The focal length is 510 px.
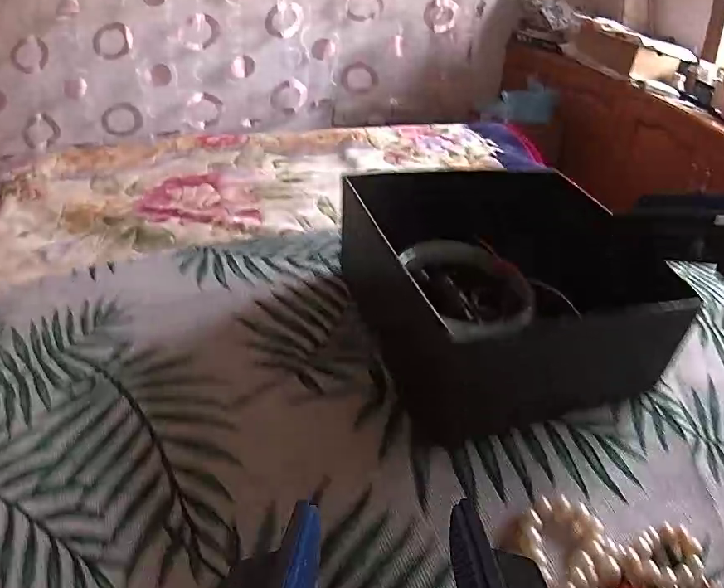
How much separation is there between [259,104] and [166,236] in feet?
4.112

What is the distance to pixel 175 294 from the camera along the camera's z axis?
262 mm

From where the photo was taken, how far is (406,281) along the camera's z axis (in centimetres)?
18.1

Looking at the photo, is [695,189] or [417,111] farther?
[417,111]

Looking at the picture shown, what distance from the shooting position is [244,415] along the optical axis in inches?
7.76

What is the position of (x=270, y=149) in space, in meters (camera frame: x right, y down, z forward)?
(-0.230, -0.372, 1.252)

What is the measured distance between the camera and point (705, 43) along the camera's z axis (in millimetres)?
1486

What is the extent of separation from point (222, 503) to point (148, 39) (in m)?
1.943

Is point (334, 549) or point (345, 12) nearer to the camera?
point (334, 549)

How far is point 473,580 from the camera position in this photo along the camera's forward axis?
7.9 centimetres

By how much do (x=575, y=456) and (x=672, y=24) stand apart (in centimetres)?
220.1

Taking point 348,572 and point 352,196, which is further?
point 352,196

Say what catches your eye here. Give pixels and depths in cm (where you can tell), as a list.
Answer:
- pale green bangle (471, 255)
- black open box (512, 355): 16.5 cm
- wooden cabinet (637, 131): 148.4 cm
- pearl necklace (579, 546)

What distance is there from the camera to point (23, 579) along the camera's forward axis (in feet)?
0.424

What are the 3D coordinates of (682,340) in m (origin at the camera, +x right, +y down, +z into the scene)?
(0.143, 0.015, 0.196)

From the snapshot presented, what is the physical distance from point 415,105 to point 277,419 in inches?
82.85

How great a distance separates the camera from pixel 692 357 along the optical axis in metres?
0.244

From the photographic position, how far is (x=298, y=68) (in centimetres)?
189.4
